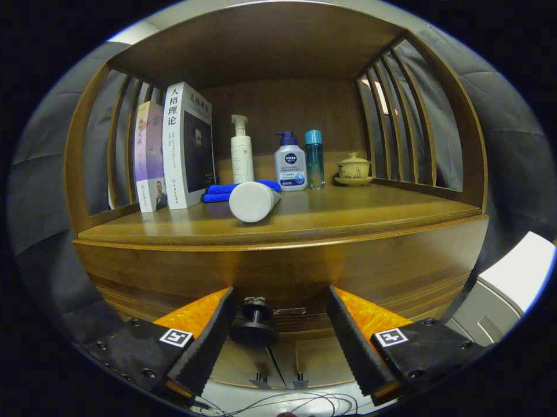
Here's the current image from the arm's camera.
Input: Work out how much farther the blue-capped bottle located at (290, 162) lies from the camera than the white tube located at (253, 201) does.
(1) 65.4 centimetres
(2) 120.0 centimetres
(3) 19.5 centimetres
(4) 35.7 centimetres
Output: 3
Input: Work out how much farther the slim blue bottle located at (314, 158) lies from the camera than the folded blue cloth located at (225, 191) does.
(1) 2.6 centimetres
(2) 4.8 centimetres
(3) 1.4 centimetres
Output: 2
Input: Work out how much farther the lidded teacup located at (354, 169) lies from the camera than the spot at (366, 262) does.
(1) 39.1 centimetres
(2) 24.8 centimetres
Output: 2
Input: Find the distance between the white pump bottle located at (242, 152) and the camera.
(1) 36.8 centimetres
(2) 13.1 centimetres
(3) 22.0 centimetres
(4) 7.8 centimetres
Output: 1
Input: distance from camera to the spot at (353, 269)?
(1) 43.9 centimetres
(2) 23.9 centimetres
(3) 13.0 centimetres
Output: 3
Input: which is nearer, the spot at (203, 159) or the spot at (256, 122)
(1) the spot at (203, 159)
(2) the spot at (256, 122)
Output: 1
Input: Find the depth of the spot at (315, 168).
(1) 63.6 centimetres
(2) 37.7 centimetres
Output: 2
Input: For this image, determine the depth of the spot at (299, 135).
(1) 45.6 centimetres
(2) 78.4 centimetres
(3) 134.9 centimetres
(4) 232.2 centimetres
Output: 1
